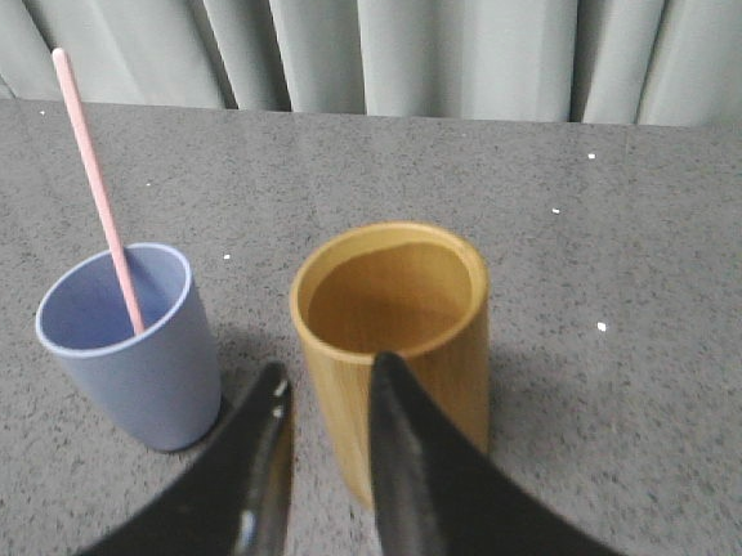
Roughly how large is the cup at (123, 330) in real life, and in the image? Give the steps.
True size ~ 11.5 cm
Edges: (98, 253), (163, 449)
Size in the image = sqrt((163 - 98)**2 + (449 - 253)**2) = 206 px
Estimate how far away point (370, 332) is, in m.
0.317
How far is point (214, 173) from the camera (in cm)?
59.0
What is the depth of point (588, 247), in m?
0.438
